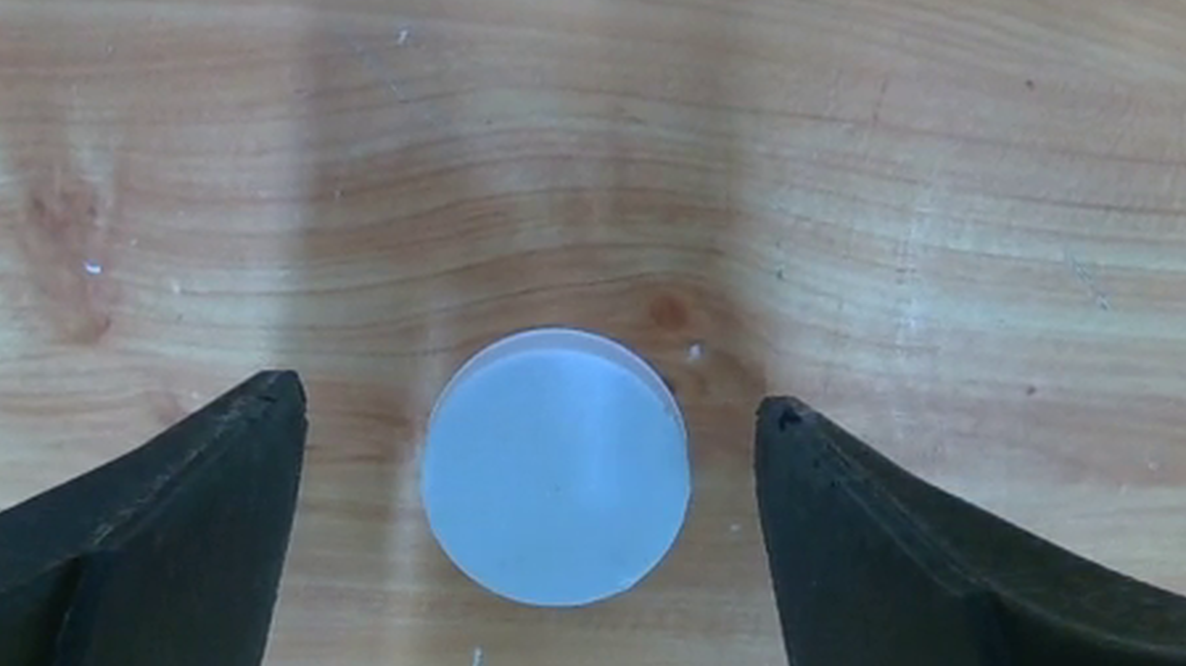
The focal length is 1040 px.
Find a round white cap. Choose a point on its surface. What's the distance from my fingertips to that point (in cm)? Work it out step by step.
Where the fingertips would meet: at (526, 413), depth ≈ 14.9 cm
Round white cap: at (556, 466), depth ≈ 14.6 cm
Forward = object depth − fingertip depth = 14.6 − 14.9 = -0.3 cm
Right of the fingertips ≈ 0.4 cm
Down from the fingertips ≈ 0.7 cm
Total distance = √(forward² + right² + down²) = √((-0.3)² + 0.4² + 0.7²) = 0.9 cm
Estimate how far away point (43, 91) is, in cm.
15.3
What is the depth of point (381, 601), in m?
0.164
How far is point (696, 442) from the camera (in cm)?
15.7
